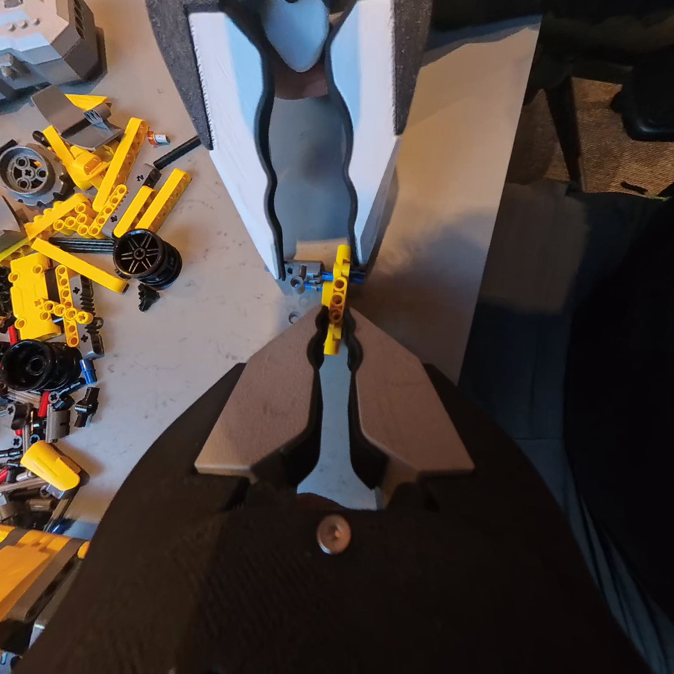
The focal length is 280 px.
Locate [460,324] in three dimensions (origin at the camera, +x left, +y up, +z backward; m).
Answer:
(-0.074, 0.007, -0.169)

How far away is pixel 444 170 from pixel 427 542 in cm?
20.3

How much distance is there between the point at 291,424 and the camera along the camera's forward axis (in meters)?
0.074

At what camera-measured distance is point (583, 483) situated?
0.797 feet

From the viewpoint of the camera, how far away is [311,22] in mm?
119

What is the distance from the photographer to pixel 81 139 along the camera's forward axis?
196 mm

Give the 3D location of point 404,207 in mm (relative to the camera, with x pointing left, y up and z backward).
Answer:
(-43, 83, -181)

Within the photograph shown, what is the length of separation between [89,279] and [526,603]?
0.830 ft

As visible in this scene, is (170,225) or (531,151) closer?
(170,225)

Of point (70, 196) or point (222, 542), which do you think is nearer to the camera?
point (222, 542)

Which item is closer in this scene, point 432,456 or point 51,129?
point 432,456

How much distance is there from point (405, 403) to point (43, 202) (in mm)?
266

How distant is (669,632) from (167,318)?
44.3cm

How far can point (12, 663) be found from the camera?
0.129m

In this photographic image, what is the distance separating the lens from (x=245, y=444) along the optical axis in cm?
6.9

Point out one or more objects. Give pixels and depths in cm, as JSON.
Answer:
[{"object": "white table", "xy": [200, 346], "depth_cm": 17.8}, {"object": "short yellow holed beam", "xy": [337, 291], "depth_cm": 14.3}, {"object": "grey connector block", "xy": [306, 271], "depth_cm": 15.5}]

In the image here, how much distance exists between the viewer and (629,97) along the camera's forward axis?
9.07 inches

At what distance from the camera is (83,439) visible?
0.574 ft
